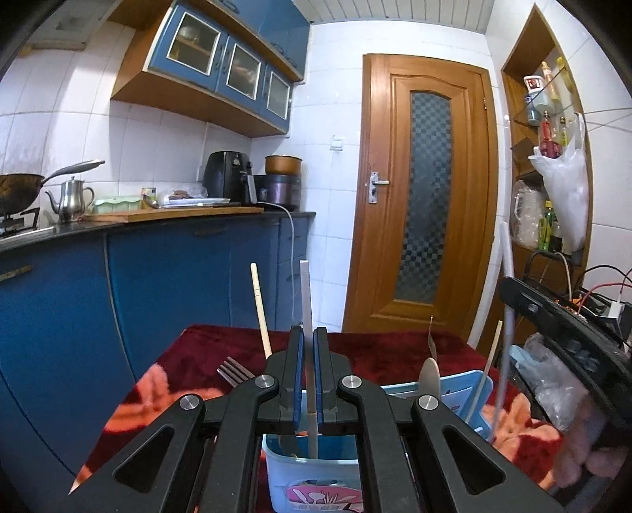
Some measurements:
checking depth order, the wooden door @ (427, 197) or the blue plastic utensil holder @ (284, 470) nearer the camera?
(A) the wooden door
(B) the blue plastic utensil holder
(B)
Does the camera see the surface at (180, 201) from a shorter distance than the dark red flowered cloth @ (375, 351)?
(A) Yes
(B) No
(B)
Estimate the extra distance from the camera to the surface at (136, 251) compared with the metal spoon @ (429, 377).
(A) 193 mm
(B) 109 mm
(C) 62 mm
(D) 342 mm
(D)
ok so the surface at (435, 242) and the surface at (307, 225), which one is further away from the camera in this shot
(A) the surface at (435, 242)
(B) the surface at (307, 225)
(B)
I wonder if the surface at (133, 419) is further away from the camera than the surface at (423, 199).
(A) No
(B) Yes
(A)
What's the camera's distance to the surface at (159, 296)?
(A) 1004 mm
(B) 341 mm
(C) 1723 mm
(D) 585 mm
(D)
